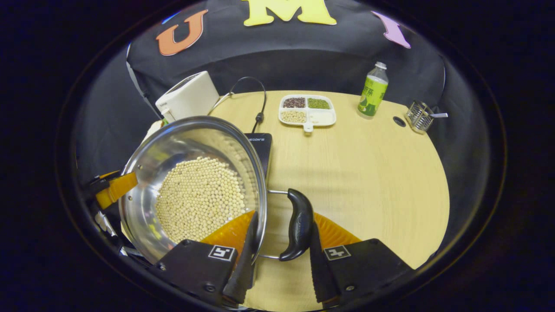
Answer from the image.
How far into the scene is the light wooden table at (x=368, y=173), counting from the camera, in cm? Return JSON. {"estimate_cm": 25.6}
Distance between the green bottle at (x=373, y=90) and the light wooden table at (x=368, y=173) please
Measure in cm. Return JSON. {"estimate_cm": 24.7}
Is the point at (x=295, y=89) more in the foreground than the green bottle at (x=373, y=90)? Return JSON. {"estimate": false}
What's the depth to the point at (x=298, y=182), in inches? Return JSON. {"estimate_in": 10.4}
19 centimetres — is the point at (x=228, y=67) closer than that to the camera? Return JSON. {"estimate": false}
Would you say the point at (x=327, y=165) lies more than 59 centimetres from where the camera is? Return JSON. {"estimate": false}
